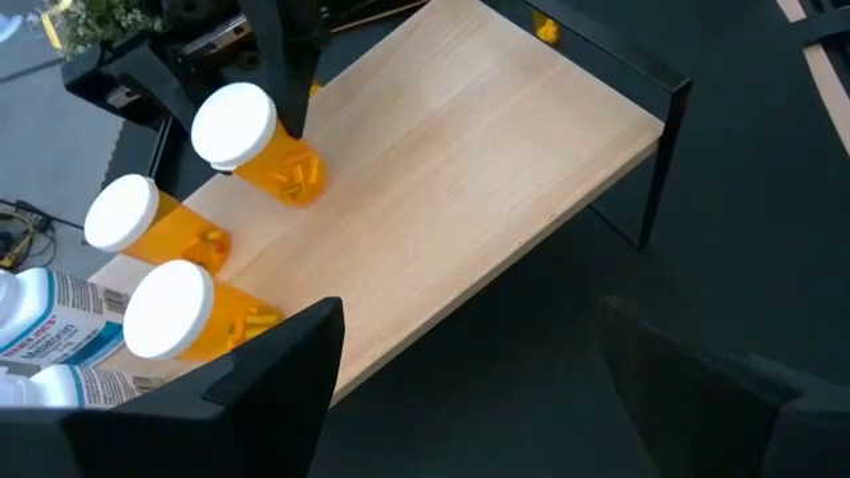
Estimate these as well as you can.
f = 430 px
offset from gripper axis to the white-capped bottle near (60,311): left 21.7 cm, down 6.2 cm
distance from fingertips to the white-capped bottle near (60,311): 25.2 cm
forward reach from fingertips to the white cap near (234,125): 11.6 cm
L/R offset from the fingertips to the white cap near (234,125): left 10.4 cm
